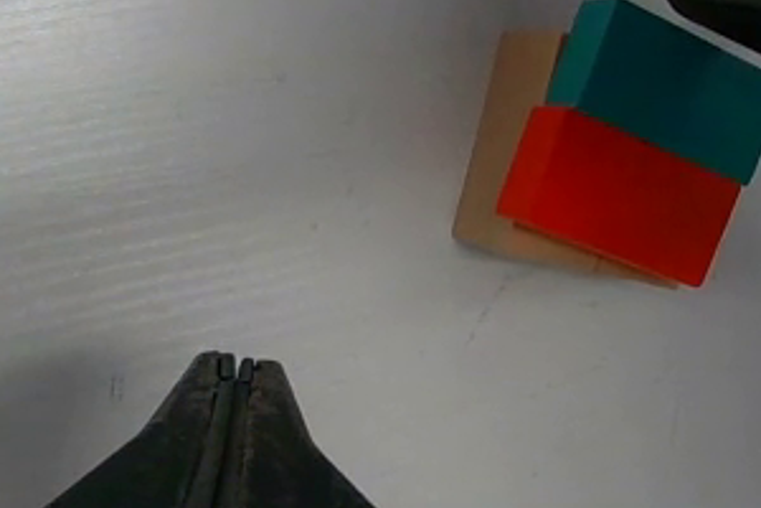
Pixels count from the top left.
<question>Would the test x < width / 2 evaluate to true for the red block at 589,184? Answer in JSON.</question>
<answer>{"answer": "no"}</answer>
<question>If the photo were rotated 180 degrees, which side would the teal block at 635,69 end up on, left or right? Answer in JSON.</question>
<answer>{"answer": "left"}</answer>
